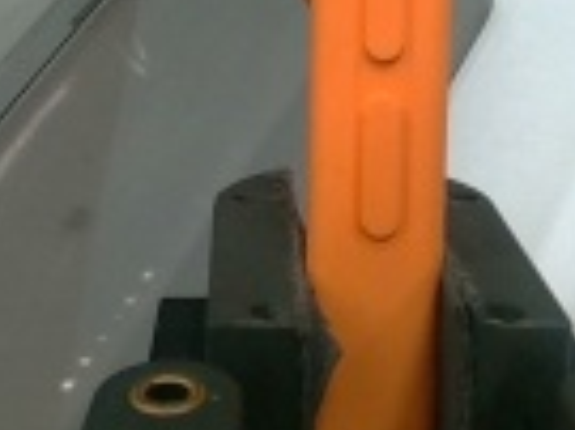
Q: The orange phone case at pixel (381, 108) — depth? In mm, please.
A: 82 millimetres
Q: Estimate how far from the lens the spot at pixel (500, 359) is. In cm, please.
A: 7.8 centimetres
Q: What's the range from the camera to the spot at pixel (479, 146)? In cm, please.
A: 22.9 centimetres
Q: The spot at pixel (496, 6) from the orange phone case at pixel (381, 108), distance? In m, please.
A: 0.189 metres
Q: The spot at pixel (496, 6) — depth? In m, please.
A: 0.258 metres
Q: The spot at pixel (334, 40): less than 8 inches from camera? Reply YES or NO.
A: YES
